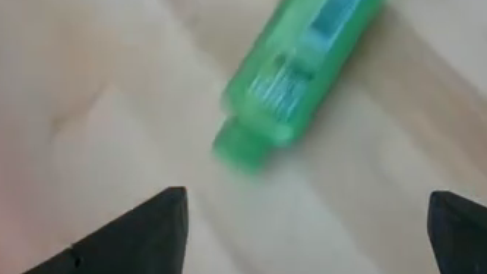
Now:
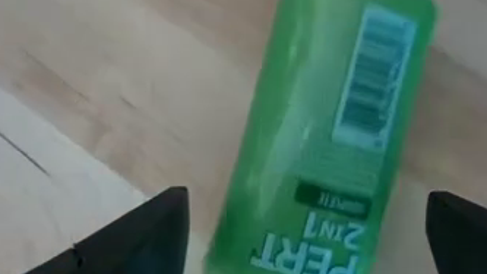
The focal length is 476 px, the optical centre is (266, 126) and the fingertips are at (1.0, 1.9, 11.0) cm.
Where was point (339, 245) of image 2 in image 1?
[291, 90]
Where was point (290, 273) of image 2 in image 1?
[262, 97]
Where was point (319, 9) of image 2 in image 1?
out of view
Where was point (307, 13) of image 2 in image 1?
out of view
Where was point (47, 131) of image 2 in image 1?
[167, 17]
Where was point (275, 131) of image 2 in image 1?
[275, 26]
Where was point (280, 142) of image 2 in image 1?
[276, 31]
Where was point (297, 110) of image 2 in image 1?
[288, 18]
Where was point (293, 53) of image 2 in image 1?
out of view
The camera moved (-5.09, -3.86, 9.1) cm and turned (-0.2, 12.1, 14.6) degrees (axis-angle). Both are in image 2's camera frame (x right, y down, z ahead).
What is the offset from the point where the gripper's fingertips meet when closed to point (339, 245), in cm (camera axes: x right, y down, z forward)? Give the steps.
Same point in image 1: (291, 90)
Lens distortion: small
Without the rotation = (291, 90) rotated by (0.2, -12.1, -14.6) degrees = (181, 96)
Disparity in x = 181 - 339 = -158 px
Pixels from centre = 181 - 266 = -85 px
Depth = (focal length * move right - pixels from centre * move ahead) / disparity = (476 * (-5.09) - (-85) * 9.1) / (-158) = (-2422.84 - (-773.5)) / (-158) = -1649.34 / (-158) = 10.4 cm
Right of the camera = (x - centre x) * depth / focal length = (339 - 266) * 10.4 / 476 = 1.6 cm
Down from the camera = (y - centre y) * depth / focal length = (245 - 126) * 10.4 / 476 = 2.6 cm
Offset = (right, down, depth) - fingertips = (1.6, 2.6, 10.4) - (1.0, 1.9, 11.0) = (0.6, 0.7, -0.6) cm
Between the fingers? yes
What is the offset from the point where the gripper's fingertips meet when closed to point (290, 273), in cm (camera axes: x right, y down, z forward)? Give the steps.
Same point in image 1: (262, 97)
Lens distortion: small
Without the rotation = (262, 97) rotated by (0.2, -12.1, -14.6) degrees = (153, 110)
Disparity in y = 110 - 273 = -163 px
Pixels from centre = 110 - 126 = -16 px
Depth = (focal length * move down - pixels from centre * move ahead) / disparity = (476 * (-3.86) - (-16) * 9.1) / (-163) = (-1837.36 - (-145.6)) / (-163) = -1691.76 / (-163) = 10.4 cm
Right of the camera = (x - centre x) * depth / focal length = (290 - 266) * 10.4 / 476 = 0.5 cm
Down from the camera = (y - centre y) * depth / focal length = (273 - 126) * 10.4 / 476 = 3.2 cm
Offset = (right, down, depth) - fingertips = (0.5, 3.2, 10.4) - (1.0, 1.9, 11.0) = (-0.5, 1.3, -0.6) cm
Between the fingers? maybe
